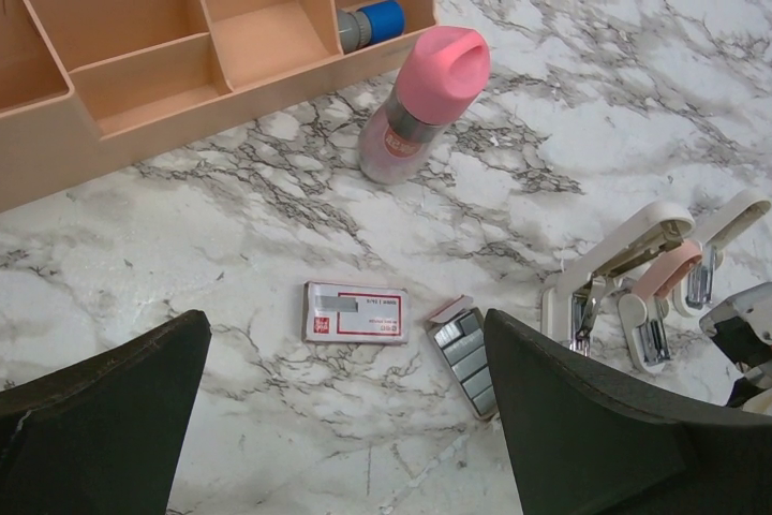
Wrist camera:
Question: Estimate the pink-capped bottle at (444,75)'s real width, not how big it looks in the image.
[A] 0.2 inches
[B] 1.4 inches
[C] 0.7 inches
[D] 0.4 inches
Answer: [B]

